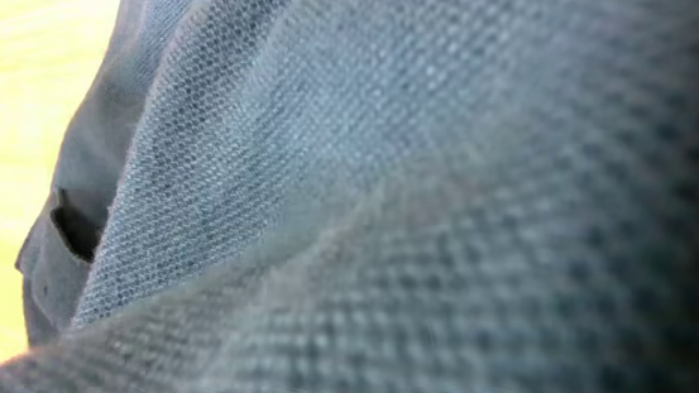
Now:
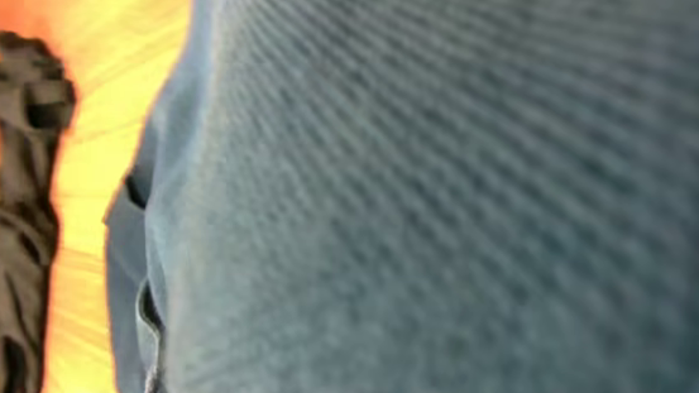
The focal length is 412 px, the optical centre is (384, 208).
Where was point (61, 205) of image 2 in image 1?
out of view
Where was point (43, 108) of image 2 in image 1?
out of view
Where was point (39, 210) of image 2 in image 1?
out of view
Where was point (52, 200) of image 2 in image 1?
out of view
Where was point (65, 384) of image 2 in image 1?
out of view
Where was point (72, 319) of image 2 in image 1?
out of view
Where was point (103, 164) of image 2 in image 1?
[3, 115]
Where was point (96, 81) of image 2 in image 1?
out of view
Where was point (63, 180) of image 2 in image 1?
out of view
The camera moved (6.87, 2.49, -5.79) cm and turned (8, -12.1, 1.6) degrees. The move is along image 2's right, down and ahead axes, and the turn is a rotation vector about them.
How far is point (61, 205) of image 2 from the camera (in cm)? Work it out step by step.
Same point in image 1: out of view, so can't triangulate
Depth by eye ~ 42.0 cm
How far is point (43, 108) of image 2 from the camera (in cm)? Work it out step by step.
Same point in image 1: out of view, so can't triangulate
Depth by eye ~ 39.5 cm
